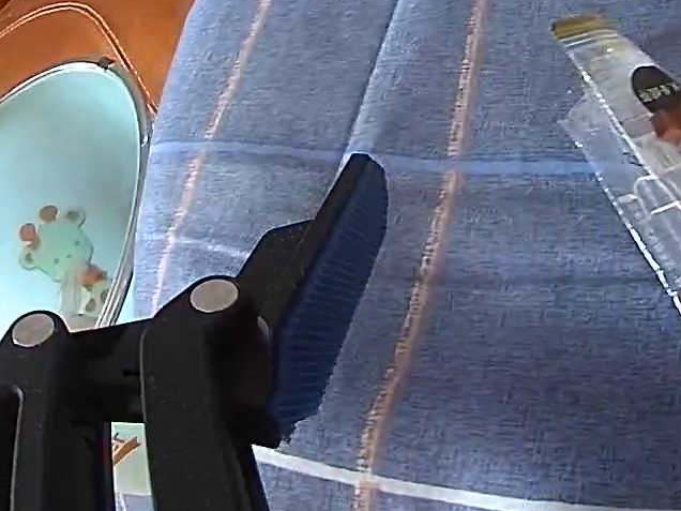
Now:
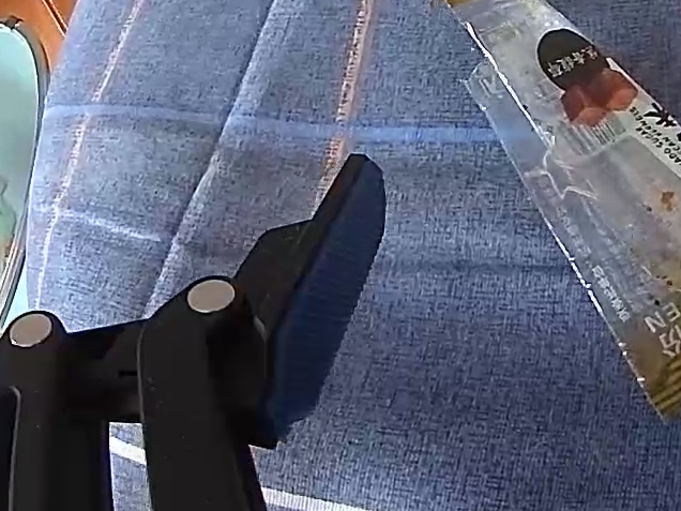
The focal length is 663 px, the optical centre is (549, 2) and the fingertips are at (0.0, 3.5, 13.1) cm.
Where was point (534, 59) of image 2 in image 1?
[628, 87]
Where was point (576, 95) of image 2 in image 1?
[662, 118]
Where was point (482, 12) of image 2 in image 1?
[582, 46]
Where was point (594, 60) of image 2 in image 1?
[678, 93]
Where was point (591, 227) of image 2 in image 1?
[675, 244]
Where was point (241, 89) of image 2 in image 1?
[355, 129]
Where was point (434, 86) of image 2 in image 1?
[536, 125]
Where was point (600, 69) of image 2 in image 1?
out of view
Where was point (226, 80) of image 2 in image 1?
[340, 121]
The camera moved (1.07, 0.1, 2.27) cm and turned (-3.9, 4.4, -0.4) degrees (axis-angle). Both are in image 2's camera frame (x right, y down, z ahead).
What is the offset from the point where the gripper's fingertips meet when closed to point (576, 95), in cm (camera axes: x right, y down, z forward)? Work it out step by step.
In image 1: (662, 118)
Lens distortion: too large to triangulate
Depth by eye ≈ 13.7 cm
Right of the camera = (x - centre x) · depth / focal length = (576 - 549) · 13.7 / 663 = 0.6 cm
Down from the camera = (y - centre y) · depth / focal length = (95 - 2) · 13.7 / 663 = 1.9 cm
From the fingertips = (right, down, depth) - fingertips = (0.6, 1.9, 13.7) - (0.0, 3.5, 13.1) = (0.6, -1.6, 0.6) cm
Would closing now pinch that exact spot? maybe
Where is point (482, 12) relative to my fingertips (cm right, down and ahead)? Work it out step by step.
In image 1: (582, 46)
Lens distortion: small
With the camera's turn undone = (582, 46) rotated by (3.9, -4.4, 0.4) degrees = (531, 1)
Disparity in x = 531 - 482 = 49 px
Pixels from centre = 531 - 549 = -18 px
Depth = (focal length · move right - pixels from centre · move ahead) / disparity = (663 · 1.07 - (-18) · 2.27) / 49 = (709.41 - (-40.86)) / 49 = 750.27 / 49 = 15.3 cm
Right of the camera = (x - centre x) · depth / focal length = (482 - 549) · 15.3 / 663 = -1.5 cm
Down from the camera = (y - centre y) · depth / focal length = (12 - 2) · 15.3 / 663 = 0.2 cm
From the fingertips = (right, down, depth) - fingertips = (-1.5, 0.2, 15.3) - (0.0, 3.5, 13.1) = (-1.5, -3.3, 2.2) cm
Would closing now pinch that exact spot? no
